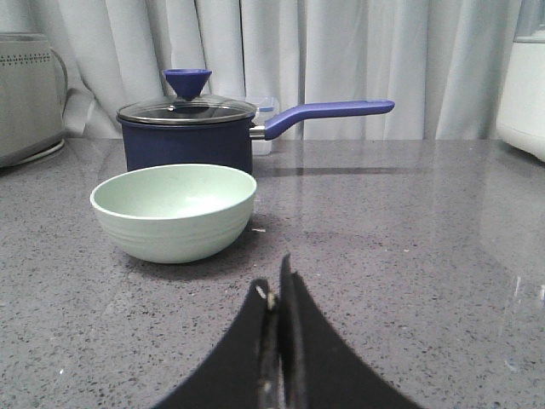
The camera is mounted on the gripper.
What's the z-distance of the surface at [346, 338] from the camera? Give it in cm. 24.7 cm
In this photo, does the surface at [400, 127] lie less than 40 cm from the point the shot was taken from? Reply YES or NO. NO
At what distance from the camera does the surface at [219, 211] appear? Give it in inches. 11.7 in
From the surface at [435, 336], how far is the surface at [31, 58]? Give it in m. 0.667 m
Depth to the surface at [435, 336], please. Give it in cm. 24.8 cm
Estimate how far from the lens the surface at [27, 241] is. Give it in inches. 15.3 in
